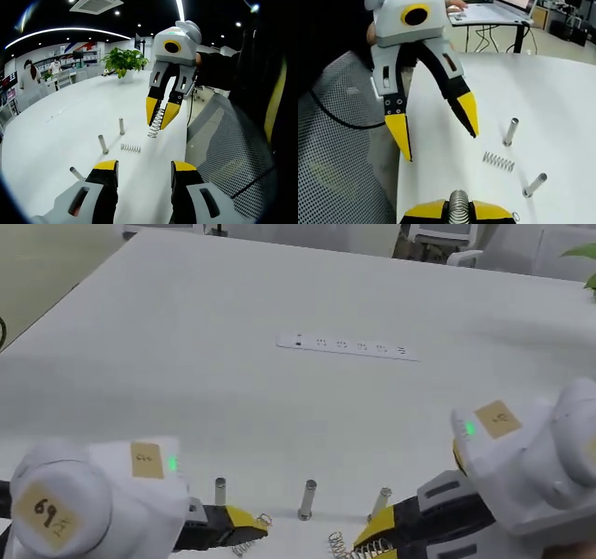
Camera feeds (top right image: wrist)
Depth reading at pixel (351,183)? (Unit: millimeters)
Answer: 183 mm
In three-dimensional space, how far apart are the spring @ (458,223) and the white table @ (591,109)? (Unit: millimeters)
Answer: 476 mm
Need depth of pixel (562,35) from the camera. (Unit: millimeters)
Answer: 3535 mm
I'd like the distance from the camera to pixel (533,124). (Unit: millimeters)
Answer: 313 mm
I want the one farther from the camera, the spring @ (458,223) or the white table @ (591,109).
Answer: the white table
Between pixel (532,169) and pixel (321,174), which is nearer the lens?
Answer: pixel (321,174)
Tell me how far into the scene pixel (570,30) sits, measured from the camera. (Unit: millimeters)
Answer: 3308 mm
